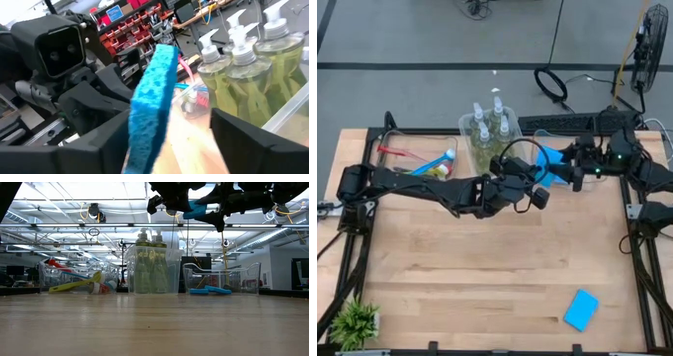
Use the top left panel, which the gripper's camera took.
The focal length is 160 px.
Determine whether the sponge seen at (150,104) is within 7.1 cm of the end-effector fingertips. Write 1 for yes and 0 for no.
1
